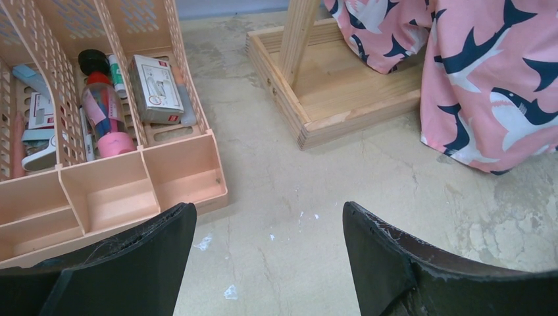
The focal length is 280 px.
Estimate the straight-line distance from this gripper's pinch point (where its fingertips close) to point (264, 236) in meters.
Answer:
0.243

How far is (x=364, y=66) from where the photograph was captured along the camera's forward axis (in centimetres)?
58.2

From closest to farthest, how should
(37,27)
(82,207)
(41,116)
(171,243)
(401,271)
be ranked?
(401,271) → (171,243) → (82,207) → (37,27) → (41,116)

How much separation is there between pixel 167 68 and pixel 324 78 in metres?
0.281

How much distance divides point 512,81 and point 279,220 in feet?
1.216

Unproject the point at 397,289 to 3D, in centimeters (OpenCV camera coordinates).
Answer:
(3.3, 3.7, 8.0)

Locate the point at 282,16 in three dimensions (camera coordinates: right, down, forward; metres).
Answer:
(-0.001, -0.326, 0.635)

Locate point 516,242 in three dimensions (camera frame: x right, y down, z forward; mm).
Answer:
(365, 128, 436)

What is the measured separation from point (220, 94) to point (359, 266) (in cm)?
42.8

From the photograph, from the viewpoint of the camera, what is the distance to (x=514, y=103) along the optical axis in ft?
1.292

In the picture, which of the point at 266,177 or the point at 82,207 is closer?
the point at 82,207

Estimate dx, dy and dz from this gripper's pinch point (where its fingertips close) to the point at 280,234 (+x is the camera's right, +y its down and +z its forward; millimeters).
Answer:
(4, 75, 235)

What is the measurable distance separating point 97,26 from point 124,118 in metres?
0.160

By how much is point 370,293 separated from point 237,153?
1.159ft

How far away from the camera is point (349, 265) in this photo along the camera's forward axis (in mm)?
377

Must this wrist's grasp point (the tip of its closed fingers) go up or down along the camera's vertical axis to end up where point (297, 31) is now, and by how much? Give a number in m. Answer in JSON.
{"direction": "up", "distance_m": 0.201}

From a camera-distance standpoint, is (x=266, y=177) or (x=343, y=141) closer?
(x=266, y=177)

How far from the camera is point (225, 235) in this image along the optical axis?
0.370m

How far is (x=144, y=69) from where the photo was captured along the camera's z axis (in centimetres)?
41.7

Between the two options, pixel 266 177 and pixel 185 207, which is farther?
pixel 266 177

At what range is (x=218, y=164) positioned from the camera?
362 millimetres

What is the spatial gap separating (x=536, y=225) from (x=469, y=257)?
0.503 ft

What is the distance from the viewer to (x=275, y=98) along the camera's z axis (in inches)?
19.01

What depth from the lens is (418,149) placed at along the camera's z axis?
1.639ft

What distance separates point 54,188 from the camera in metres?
0.307

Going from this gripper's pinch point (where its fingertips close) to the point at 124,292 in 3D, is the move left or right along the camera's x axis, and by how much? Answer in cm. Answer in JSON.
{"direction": "left", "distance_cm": 3.8}

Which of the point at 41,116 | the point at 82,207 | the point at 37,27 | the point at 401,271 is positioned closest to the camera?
the point at 401,271
